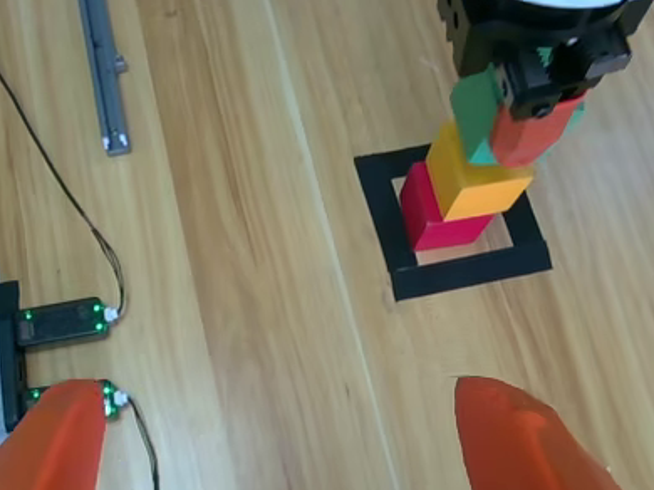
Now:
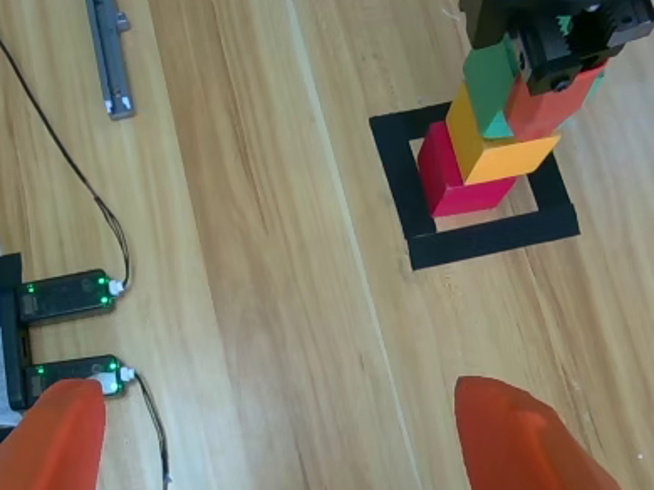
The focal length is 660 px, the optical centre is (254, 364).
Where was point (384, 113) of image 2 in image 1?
[368, 153]
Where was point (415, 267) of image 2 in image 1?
[397, 299]
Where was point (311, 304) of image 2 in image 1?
[298, 333]
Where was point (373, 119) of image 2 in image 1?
[357, 159]
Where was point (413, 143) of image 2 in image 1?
[395, 181]
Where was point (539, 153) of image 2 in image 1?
[513, 192]
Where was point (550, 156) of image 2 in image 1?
[523, 196]
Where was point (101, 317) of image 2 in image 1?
[96, 344]
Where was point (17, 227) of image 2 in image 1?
[15, 256]
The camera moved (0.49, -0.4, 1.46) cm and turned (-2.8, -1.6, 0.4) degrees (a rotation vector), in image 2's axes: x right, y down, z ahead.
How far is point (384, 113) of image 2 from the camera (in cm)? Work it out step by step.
Match in image 1: (368, 153)
Lens distortion: small
Corrected for the turn = (368, 153) rotated by (2.8, 1.6, -0.4) degrees = (388, 115)
Disparity in x = 388 − 384 = 4 px, too small to triangulate
Estimated depth ≈ 40.7 cm
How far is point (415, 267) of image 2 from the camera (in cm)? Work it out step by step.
Match in image 1: (397, 299)
Lens distortion: small
Corrected for the turn = (397, 299) rotated by (2.8, 1.6, -0.4) degrees = (417, 265)
Disparity in x = 417 − 415 = 2 px, too small to triangulate
Estimated depth ≈ 38.8 cm
